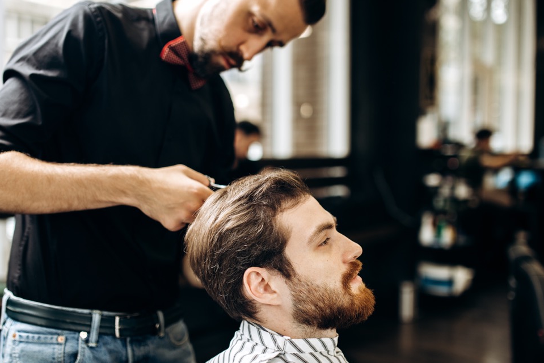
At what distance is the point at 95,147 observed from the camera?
1171 mm

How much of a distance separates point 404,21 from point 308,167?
146 cm

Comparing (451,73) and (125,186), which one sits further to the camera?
(451,73)

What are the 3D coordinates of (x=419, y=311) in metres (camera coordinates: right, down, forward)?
(1.28, 1.12, 4.74)

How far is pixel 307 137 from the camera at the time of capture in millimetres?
5000

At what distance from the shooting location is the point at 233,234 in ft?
3.65

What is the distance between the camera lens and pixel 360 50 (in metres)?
4.72

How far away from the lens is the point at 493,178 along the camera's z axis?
683 centimetres

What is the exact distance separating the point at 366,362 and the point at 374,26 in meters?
2.76

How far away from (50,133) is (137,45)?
285 mm

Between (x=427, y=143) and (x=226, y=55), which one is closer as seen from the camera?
(x=226, y=55)

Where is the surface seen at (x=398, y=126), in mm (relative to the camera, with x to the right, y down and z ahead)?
(1086, -469, 4712)

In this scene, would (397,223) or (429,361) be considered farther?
(397,223)

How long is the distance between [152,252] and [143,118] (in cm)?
30

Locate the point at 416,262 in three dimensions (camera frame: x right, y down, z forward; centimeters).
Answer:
(126, 70, 476)

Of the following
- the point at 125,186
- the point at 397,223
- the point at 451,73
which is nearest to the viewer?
the point at 125,186

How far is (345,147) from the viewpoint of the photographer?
16.1 ft

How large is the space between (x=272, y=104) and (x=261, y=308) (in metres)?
3.87

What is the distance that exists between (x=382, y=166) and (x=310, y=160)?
75 cm

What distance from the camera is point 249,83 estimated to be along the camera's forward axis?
476cm

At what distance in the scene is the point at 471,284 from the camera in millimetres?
5374

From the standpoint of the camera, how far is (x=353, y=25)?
4.76 meters

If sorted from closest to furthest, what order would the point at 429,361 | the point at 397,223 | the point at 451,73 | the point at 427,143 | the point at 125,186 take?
the point at 125,186, the point at 429,361, the point at 397,223, the point at 427,143, the point at 451,73
